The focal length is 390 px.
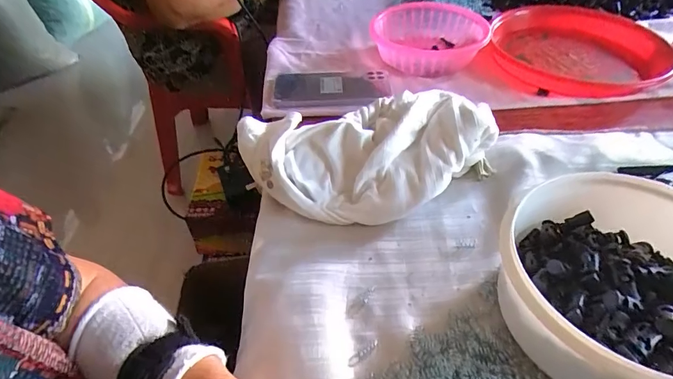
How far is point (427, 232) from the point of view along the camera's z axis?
1.228 feet

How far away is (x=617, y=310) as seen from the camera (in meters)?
0.232

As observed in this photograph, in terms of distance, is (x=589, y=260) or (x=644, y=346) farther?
(x=589, y=260)

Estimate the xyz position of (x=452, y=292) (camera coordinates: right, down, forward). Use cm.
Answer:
(9.7, 8.6, 32.3)

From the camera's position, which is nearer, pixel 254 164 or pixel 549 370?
pixel 549 370

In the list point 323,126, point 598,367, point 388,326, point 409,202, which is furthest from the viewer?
point 323,126

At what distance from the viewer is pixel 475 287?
0.323m

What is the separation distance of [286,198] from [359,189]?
0.074m

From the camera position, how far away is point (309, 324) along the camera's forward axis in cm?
29.7

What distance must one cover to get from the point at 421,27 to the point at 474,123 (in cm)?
38.6

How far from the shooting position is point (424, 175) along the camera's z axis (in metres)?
0.378

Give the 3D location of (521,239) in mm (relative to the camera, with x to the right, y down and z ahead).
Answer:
(153, 41, 321)

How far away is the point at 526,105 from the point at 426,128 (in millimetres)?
216

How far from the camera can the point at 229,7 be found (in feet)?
2.340

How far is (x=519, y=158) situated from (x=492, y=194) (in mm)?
54

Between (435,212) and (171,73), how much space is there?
2.125 feet

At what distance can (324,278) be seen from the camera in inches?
12.98

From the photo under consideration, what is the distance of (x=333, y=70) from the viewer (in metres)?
0.655

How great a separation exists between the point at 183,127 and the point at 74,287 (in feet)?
2.549

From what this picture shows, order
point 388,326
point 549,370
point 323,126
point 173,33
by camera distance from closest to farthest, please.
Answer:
1. point 549,370
2. point 388,326
3. point 323,126
4. point 173,33

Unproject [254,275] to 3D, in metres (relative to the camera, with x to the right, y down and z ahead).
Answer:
(-0.073, 0.077, 0.346)

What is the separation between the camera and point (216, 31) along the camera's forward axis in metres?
0.739

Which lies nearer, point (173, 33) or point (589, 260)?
point (589, 260)
